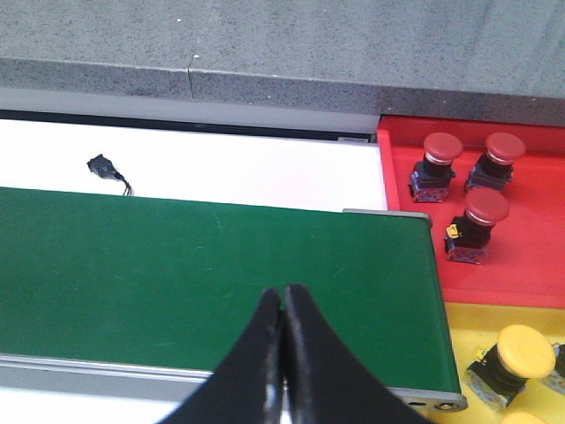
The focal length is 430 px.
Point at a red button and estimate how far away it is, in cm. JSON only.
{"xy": [487, 205], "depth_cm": 38.8}
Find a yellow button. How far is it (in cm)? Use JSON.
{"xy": [526, 353], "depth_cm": 30.1}
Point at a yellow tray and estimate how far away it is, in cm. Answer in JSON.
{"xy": [475, 324], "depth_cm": 38.6}
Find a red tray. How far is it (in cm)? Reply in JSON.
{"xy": [523, 271], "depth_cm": 43.2}
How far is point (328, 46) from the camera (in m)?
0.522
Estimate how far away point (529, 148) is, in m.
0.532
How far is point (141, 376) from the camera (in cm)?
29.8
